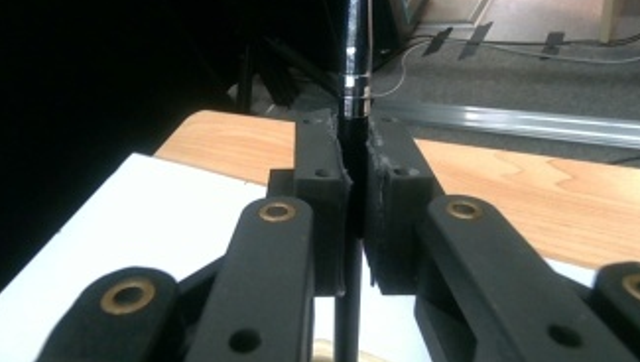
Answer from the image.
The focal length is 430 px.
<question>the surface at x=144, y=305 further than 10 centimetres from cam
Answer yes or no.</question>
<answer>No</answer>
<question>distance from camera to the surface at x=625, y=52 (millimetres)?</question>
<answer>1253 millimetres</answer>
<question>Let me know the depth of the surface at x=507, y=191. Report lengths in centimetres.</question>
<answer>33.7 centimetres</answer>
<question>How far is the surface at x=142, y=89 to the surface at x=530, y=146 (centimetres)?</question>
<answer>104.2 centimetres</answer>
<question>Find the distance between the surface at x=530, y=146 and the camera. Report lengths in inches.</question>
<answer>45.4 inches</answer>
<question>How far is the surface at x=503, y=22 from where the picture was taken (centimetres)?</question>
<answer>154.3 centimetres</answer>
